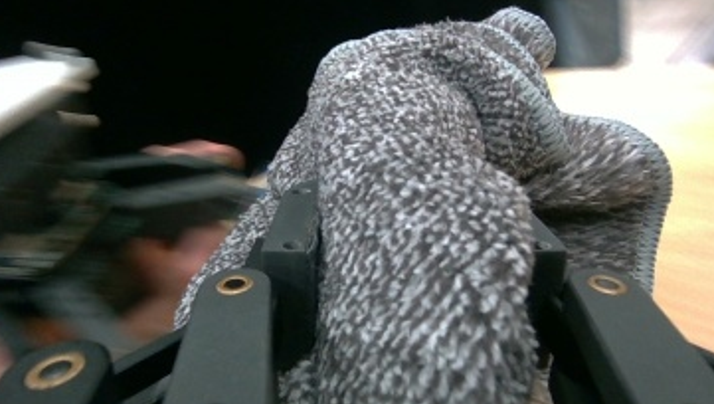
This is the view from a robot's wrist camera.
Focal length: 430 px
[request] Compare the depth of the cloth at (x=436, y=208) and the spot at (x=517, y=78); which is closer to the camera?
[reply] the cloth at (x=436, y=208)
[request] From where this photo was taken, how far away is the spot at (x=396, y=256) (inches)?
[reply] roughly 2.6 in
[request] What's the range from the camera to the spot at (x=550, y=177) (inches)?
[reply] roughly 4.5 in
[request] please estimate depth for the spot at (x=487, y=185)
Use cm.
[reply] roughly 7.3 cm
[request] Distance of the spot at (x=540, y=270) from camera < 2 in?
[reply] no
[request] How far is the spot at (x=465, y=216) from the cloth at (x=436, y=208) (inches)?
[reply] roughly 0.2 in
